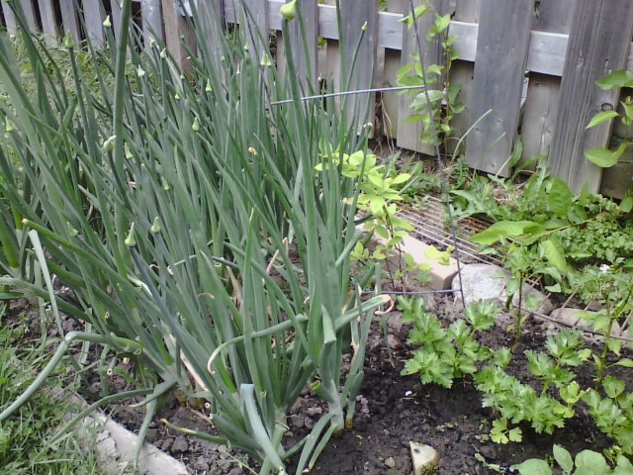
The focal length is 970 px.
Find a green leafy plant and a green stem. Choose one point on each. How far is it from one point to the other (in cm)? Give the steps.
Green leafy plant: pixel (380, 213), depth ≈ 205.4 cm
Green stem: pixel (518, 316), depth ≈ 212.4 cm
Difference across the image ≈ 38.2 cm
Depth difference = 212.4 - 205.4 = 7.0 cm
Total distance = √(difference across the image² + depth difference²) = √(38.2² + 7.0²) = 38.8 cm
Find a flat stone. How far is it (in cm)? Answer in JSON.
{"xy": [495, 286], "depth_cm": 249.4}
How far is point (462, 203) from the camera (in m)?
3.001
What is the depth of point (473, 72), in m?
3.160
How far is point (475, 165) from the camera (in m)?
3.211
